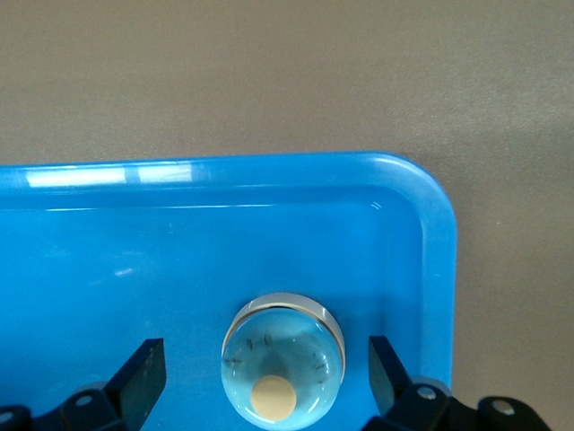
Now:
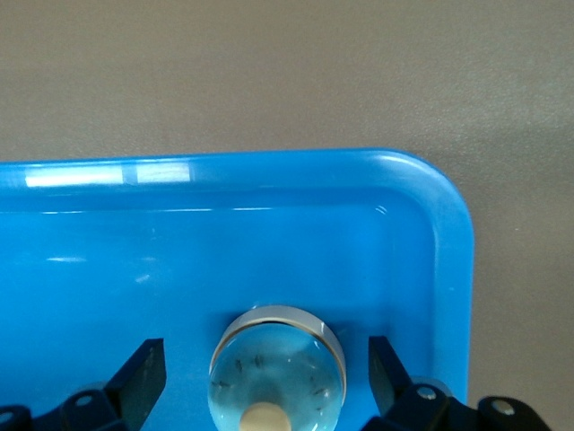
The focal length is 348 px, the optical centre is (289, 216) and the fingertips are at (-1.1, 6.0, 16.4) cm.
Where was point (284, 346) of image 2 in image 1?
[289, 328]
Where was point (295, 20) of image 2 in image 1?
[299, 35]
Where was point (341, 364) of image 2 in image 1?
[340, 344]
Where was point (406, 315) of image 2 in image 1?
[398, 300]
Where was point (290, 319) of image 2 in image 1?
[294, 304]
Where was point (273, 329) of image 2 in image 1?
[279, 313]
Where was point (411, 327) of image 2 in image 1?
[402, 312]
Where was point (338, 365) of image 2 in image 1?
[338, 345]
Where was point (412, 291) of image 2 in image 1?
[403, 279]
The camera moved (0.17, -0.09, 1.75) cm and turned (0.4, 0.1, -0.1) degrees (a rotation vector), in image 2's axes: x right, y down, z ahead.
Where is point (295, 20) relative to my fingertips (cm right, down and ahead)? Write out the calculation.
Same point in image 1: (299, 35)
Lens distortion: small
Corrected for the turn = (299, 35) rotated by (-0.4, -0.1, 0.1) degrees = (299, 38)
Shift in y = 38 - 20 = 18 px
Pixels from centre = 38 - 216 = -178 px
Depth = (focal length * move down - pixels from centre * move ahead) / shift = (348 * (-0.09) - (-178) * 1.75) / 18 = (-31.32 - (-311.5)) / 18 = 280.18 / 18 = 15.6 cm
Right of the camera = (x - centre x) * depth / focal length = (295 - 289) * 15.6 / 348 = 0.3 cm
Down from the camera = (y - centre y) * depth / focal length = (20 - 216) * 15.6 / 348 = -8.8 cm
From the fingertips = (right, down, depth) - fingertips = (0.3, -8.8, 15.6) - (-1.1, 6.0, 16.4) = (1.4, -14.8, -0.8) cm
Between the fingers? no
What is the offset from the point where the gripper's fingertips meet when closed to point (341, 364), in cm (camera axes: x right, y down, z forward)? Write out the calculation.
Same point in image 1: (340, 344)
Lens distortion: small
Corrected for the turn = (340, 344) rotated by (-0.4, -0.1, 0.1) degrees = (339, 347)
Shift in y = 347 - 364 = -17 px
Pixels from centre = 347 - 216 = 131 px
Depth = (focal length * move down - pixels from centre * move ahead) / shift = (348 * (-0.09) - 131 * 1.75) / (-17) = (-31.32 - 229.25) / (-17) = -260.57 / (-17) = 15.3 cm
Right of the camera = (x - centre x) * depth / focal length = (341 - 289) * 15.3 / 348 = 2.3 cm
Down from the camera = (y - centre y) * depth / focal length = (364 - 216) * 15.3 / 348 = 6.5 cm
From the fingertips = (right, down, depth) - fingertips = (2.3, 6.5, 15.3) - (-1.1, 6.0, 16.4) = (3.4, 0.5, -1.1) cm
Between the fingers? maybe
